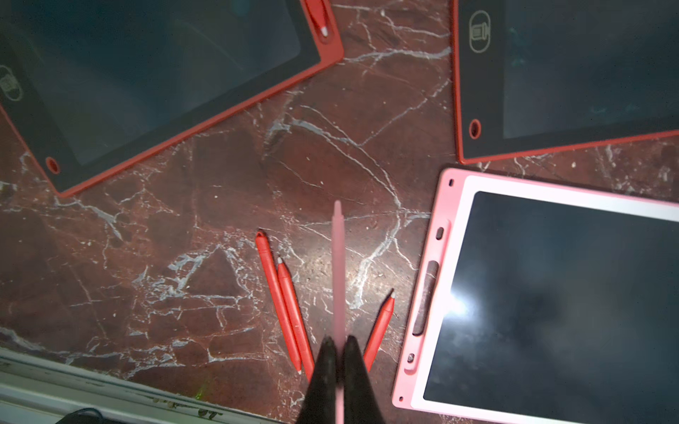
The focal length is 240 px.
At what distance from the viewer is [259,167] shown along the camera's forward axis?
166 mm

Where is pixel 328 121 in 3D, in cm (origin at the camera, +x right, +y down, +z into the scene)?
(-0.7, -5.6, 15.9)

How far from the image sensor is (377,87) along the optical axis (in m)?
0.15

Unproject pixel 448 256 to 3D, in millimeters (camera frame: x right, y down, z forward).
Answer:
(79, 31, 171)

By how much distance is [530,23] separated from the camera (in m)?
0.14

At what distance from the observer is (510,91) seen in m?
0.15

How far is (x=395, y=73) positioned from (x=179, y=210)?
175 mm

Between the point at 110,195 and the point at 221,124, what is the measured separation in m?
0.10

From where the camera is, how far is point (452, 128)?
158 mm

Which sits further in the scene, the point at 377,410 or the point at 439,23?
the point at 439,23

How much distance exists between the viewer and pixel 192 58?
0.15 metres

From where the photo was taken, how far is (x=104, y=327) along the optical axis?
0.642 ft

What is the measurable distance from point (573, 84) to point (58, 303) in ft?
1.32

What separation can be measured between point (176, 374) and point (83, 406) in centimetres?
9.6

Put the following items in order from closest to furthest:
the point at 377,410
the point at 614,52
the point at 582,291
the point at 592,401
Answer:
the point at 377,410 < the point at 614,52 < the point at 582,291 < the point at 592,401

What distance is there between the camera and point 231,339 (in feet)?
0.64

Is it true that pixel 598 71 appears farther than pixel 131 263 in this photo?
No
